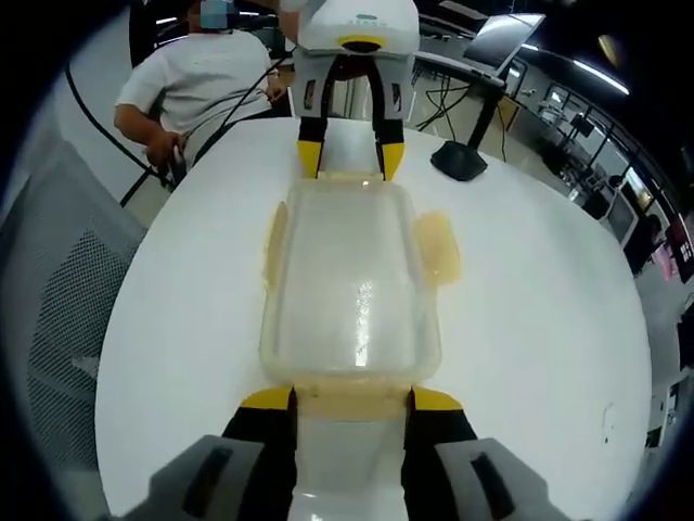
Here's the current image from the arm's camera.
Q1. Give me the depth of the spot at pixel (x=355, y=123). In centimetres, please. A rough figure will do. Leave out the unit.
A1. 30

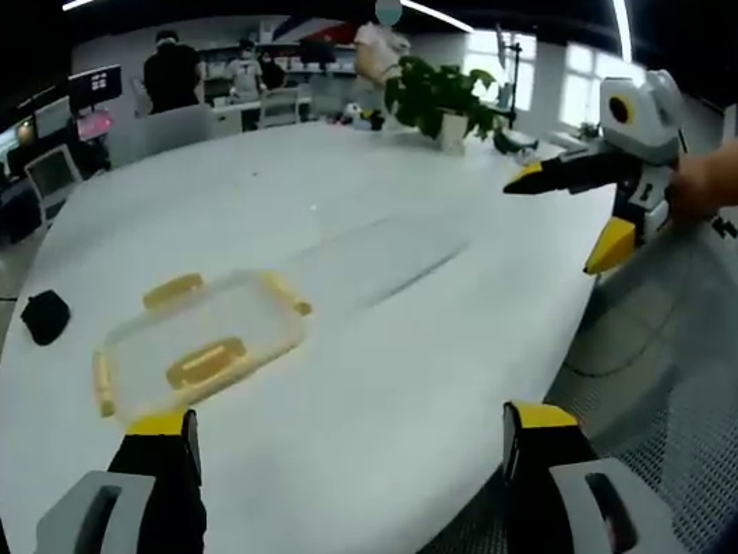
Q2. Give me the depth of the spot at pixel (x=486, y=237). In centimetres, please. A rough figure will do. Leave out the unit.
A2. 38

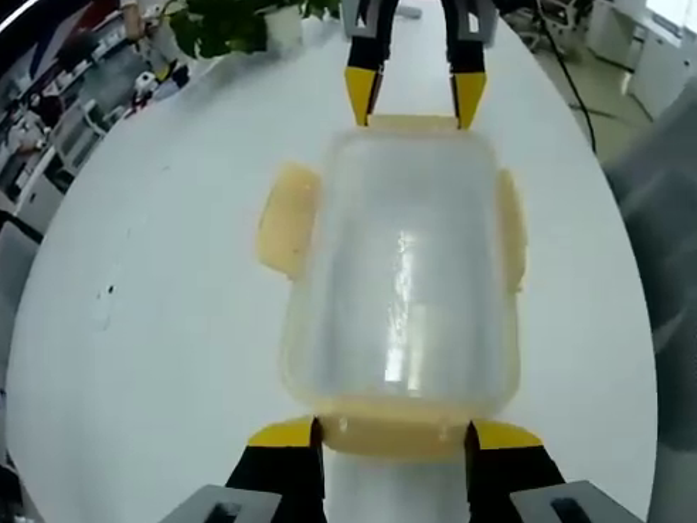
Q3. Give me the depth of the spot at pixel (x=295, y=201). In centimetres, please. A rough figure will do. Leave out the unit.
A3. 15

